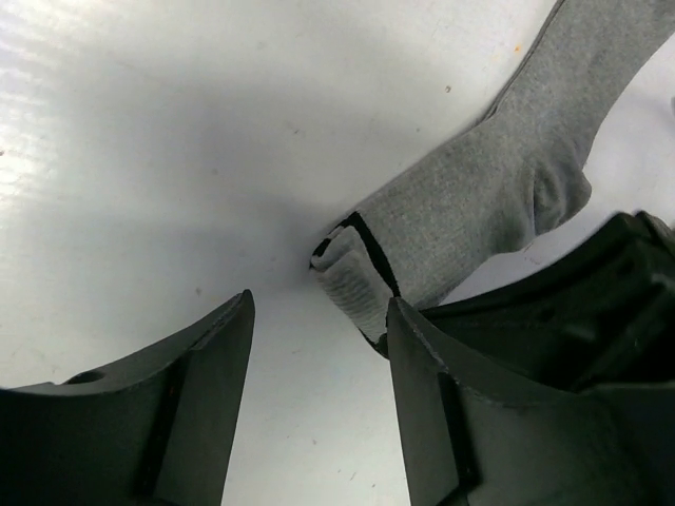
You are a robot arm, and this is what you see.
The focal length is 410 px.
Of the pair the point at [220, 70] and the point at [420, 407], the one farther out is the point at [220, 70].
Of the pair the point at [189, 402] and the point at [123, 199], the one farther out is the point at [123, 199].
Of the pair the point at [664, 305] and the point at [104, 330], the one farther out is the point at [104, 330].
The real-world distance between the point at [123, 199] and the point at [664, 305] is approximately 0.190 metres.
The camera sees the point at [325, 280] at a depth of 0.186 metres.
